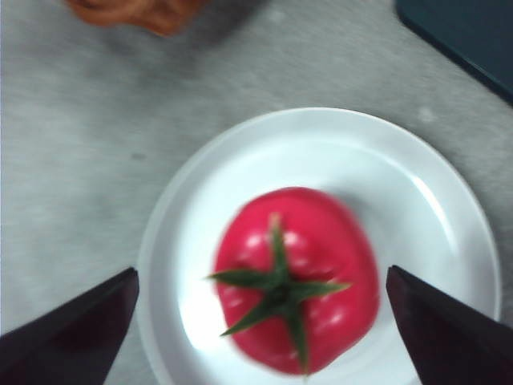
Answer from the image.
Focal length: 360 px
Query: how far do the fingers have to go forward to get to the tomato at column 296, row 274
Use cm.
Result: 2.2 cm
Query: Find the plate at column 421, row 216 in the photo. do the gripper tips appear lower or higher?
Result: lower
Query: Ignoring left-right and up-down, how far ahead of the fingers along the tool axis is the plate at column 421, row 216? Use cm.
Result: 7.2 cm
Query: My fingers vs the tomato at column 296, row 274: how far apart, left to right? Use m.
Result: 0.013 m right
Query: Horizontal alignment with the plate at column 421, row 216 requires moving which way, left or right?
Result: right
